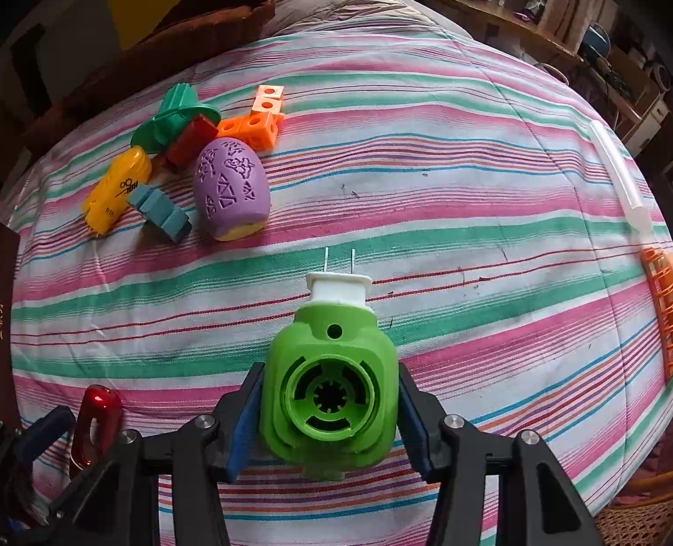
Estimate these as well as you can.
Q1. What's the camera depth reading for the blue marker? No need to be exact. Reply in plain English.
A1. The camera can't see the blue marker from here.

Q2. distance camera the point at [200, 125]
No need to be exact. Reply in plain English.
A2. About 15 cm from the camera.

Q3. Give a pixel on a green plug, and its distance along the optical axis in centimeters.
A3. [330, 388], 8 cm

